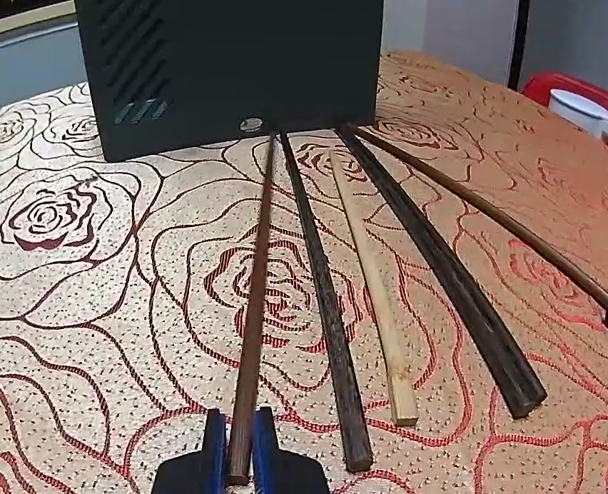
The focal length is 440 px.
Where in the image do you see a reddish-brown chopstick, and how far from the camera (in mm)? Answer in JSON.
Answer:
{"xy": [259, 272], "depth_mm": 186}

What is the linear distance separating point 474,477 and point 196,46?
27.0 cm

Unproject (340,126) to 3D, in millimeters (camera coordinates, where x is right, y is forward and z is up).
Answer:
(30, 331, 93)

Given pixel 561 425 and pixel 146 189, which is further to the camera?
pixel 146 189

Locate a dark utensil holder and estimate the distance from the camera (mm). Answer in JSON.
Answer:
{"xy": [234, 65], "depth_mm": 274}

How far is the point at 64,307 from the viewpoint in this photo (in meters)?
0.163

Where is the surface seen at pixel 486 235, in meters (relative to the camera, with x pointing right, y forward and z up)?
(0.099, 0.224, 0.009)

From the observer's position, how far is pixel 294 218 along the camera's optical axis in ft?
0.729

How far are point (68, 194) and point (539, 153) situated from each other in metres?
0.366

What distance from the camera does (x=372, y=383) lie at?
14.2 cm

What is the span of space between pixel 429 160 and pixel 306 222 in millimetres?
125

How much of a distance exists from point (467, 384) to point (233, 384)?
0.271 feet

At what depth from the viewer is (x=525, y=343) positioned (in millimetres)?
162

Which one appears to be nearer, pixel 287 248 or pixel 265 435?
pixel 265 435

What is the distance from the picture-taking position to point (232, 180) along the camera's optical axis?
0.253 m

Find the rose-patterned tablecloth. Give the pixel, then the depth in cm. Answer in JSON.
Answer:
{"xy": [63, 343], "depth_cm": 14.6}

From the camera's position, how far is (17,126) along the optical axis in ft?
1.193

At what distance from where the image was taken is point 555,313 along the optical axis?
178 mm

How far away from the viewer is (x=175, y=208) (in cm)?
22.7
